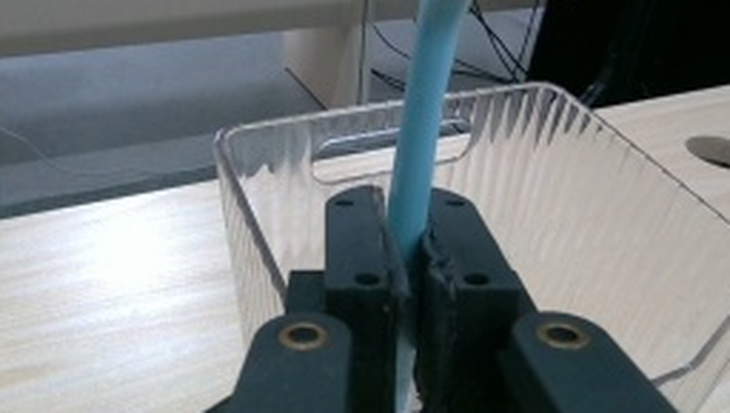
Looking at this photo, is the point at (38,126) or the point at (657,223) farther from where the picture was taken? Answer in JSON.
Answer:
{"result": "point at (38,126)"}
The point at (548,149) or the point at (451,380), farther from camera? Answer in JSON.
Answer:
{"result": "point at (548,149)"}
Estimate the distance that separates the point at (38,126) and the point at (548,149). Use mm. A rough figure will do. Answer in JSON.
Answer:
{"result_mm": 1816}
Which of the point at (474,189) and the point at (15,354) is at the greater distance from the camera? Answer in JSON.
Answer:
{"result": "point at (15,354)"}
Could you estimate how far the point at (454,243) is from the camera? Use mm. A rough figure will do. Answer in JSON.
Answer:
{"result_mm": 91}
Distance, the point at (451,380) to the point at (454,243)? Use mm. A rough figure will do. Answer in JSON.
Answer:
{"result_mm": 20}
